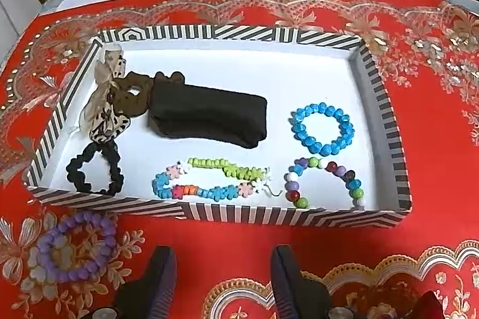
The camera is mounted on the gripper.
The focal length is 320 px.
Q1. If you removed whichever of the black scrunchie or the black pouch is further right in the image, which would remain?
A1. the black scrunchie

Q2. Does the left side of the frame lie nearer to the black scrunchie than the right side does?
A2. yes

